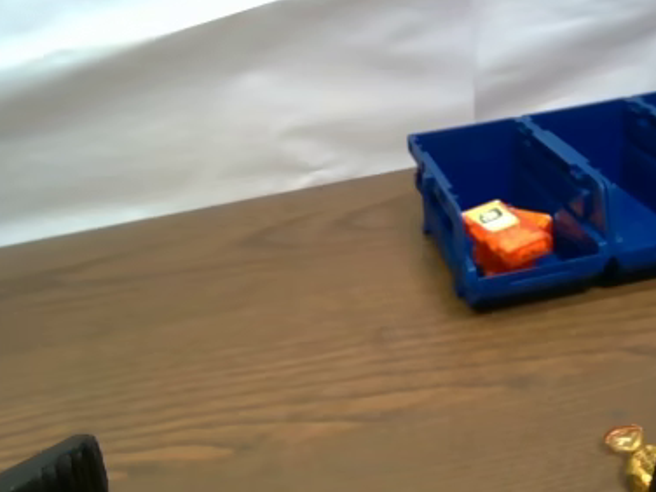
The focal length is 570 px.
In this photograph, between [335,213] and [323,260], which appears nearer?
[323,260]

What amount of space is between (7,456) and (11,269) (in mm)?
278

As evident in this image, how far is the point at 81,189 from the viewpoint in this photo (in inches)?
24.32

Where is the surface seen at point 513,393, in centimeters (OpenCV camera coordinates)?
(10.9, 8.6, 32.1)

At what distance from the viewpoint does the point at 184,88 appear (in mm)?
573

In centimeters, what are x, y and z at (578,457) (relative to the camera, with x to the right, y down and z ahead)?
(12.7, 10.8, 27.5)

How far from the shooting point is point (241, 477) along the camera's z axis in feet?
1.005

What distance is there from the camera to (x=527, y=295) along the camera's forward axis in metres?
0.390

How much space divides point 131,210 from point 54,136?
0.103 metres

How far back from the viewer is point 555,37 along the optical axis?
57.2 centimetres

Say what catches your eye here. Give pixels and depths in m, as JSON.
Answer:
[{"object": "white sheet", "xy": [135, 56], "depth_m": 0.557}]

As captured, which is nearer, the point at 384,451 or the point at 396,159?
the point at 384,451

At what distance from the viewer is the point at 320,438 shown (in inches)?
12.58

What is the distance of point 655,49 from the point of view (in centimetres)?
58.8

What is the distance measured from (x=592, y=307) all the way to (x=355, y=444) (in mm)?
188

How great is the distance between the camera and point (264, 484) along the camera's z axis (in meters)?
0.299

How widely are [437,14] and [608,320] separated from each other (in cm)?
34.5

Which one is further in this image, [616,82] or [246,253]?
[616,82]
